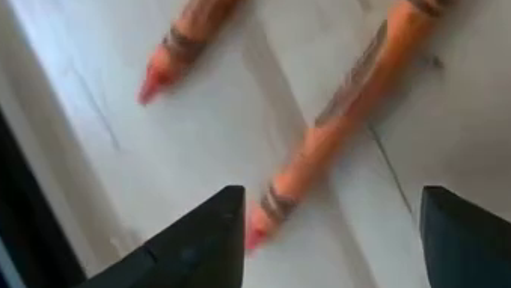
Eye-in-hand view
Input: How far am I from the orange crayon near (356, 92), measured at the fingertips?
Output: 2.7cm.
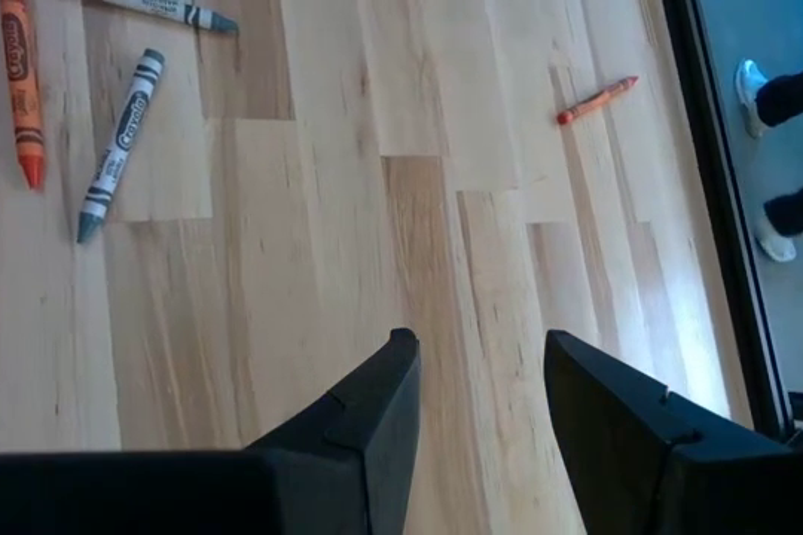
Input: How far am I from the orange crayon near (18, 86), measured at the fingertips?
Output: 22.2cm.
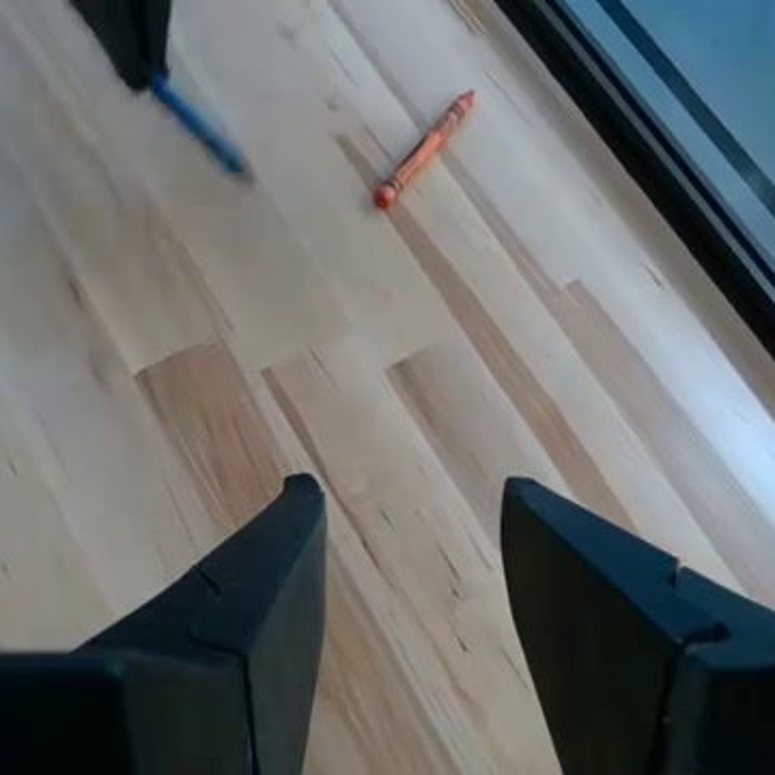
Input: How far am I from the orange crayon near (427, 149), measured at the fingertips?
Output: 26.3cm.
